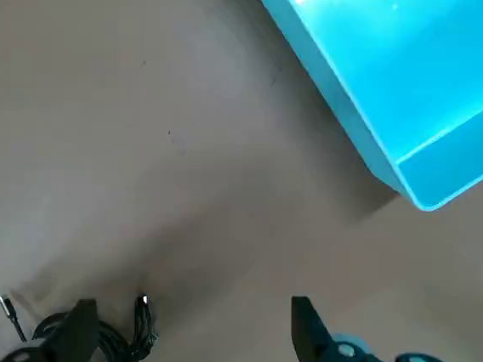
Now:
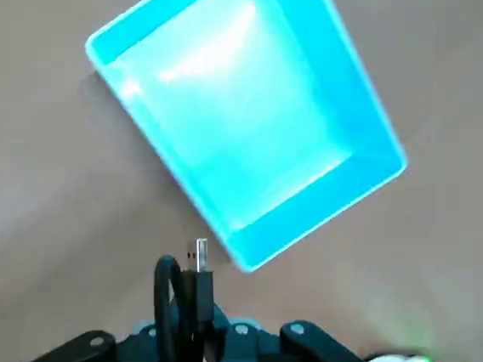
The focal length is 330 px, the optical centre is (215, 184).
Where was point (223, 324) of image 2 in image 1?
on the gripper
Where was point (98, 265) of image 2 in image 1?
[207, 219]
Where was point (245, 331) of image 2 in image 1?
on the gripper
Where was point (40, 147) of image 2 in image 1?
[144, 70]
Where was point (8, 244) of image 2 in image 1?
[105, 191]
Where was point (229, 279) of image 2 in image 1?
[369, 240]
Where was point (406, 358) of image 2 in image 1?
out of view
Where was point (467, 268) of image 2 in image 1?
out of view
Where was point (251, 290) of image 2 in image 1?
[398, 255]
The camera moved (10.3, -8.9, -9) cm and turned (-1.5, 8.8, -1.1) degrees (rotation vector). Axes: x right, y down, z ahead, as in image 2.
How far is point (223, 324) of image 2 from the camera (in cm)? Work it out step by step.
Match in image 1: it moves with the camera, so can't triangulate
Depth by eye: about 11.3 cm
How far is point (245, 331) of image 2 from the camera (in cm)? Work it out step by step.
Match in image 1: it moves with the camera, so can't triangulate
Depth by eye: about 10.7 cm
